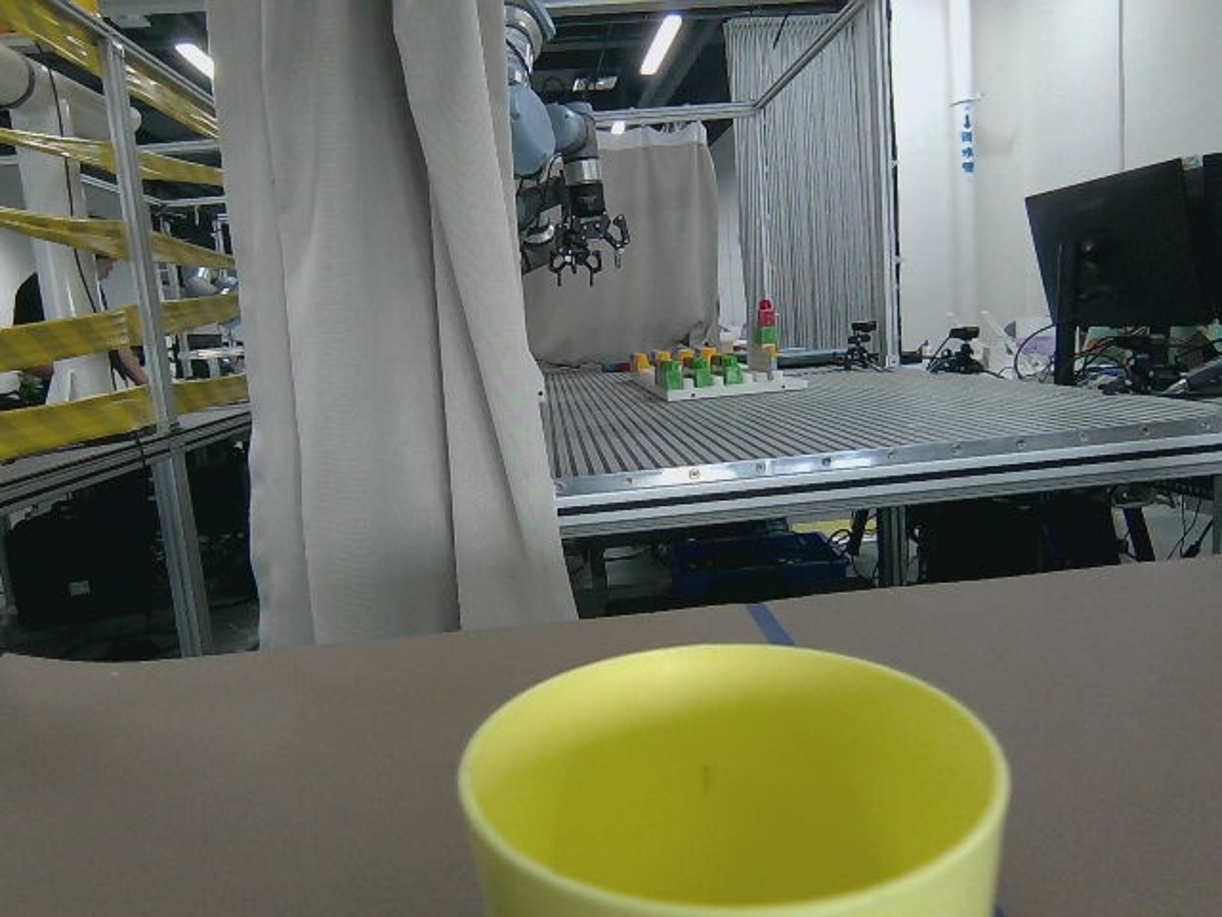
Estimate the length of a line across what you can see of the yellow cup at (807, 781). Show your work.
Physical size: about 8.2 cm
Edges: (459, 781), (1007, 781)
Size in the image = 1007 - 459 = 548 px
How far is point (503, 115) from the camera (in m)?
0.967
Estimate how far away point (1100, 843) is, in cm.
23.7
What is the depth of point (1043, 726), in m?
0.303
